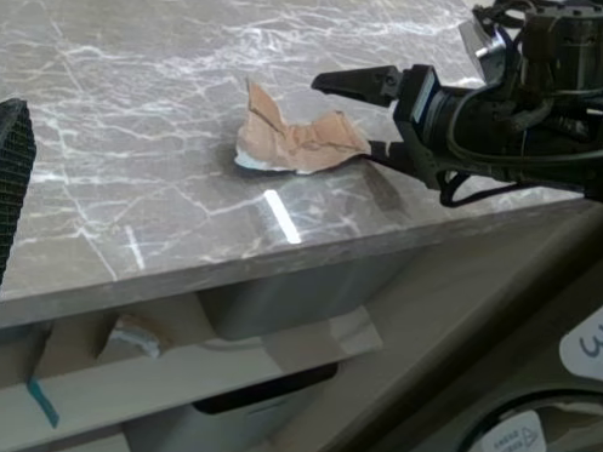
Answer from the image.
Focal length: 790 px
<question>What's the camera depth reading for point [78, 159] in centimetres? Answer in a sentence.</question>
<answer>The estimated depth of point [78, 159] from the camera is 53.7 centimeters.</answer>
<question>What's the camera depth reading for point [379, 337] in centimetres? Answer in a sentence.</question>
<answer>The estimated depth of point [379, 337] from the camera is 110.0 centimeters.</answer>
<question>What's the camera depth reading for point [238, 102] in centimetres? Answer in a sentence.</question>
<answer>The estimated depth of point [238, 102] from the camera is 64.2 centimeters.</answer>
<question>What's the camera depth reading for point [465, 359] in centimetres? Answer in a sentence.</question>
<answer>The estimated depth of point [465, 359] from the camera is 103.7 centimeters.</answer>
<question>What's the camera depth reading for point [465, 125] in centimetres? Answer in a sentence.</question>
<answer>The estimated depth of point [465, 125] from the camera is 54.2 centimeters.</answer>
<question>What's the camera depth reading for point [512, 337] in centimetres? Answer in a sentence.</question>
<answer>The estimated depth of point [512, 337] from the camera is 93.9 centimeters.</answer>
